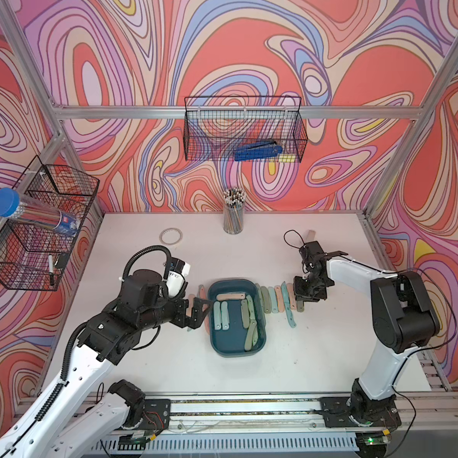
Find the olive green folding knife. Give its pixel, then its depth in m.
(268, 300), 0.963 m
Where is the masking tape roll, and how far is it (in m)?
(171, 236), 1.151 m
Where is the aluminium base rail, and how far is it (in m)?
(138, 413), 0.667 m
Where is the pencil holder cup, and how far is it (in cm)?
(233, 199), 101.8 cm
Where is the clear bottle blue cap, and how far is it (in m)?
(6, 202), 0.633 m
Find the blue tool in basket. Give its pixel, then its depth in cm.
(272, 148), 87.7 cm
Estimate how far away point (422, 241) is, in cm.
93.9
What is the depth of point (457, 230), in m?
0.795
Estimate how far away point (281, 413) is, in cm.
76.5
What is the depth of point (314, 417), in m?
0.745
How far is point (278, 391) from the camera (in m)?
0.798
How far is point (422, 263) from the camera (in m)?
0.942
